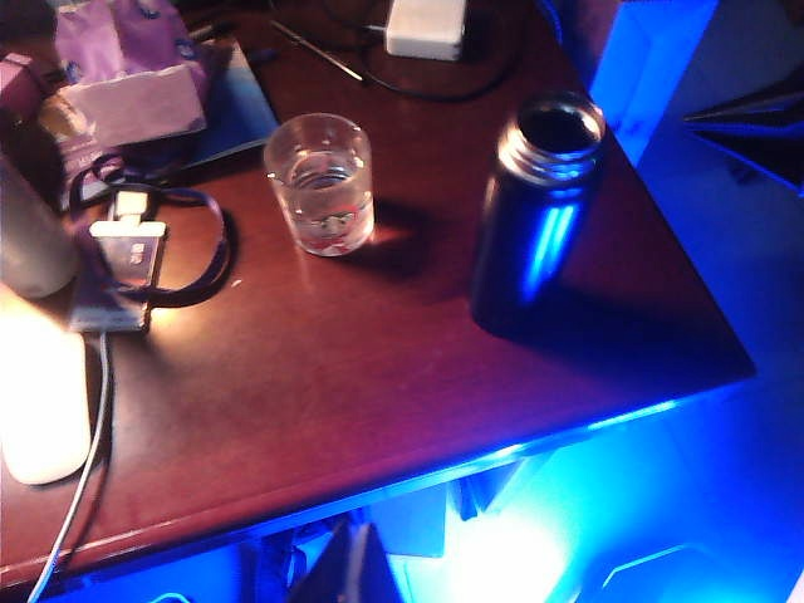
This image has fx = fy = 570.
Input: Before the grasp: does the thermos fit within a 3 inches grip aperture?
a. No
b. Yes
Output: b
